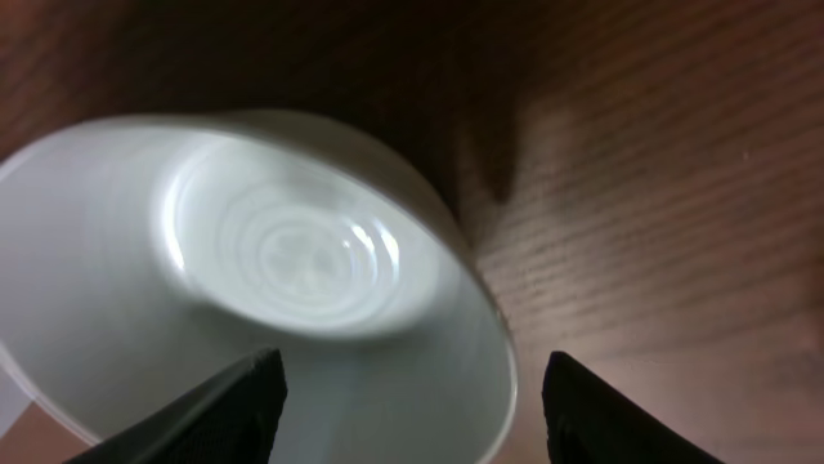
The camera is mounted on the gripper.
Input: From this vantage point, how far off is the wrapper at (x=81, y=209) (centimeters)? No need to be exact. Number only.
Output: Not visible
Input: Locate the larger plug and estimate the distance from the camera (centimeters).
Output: No larger plug in this image
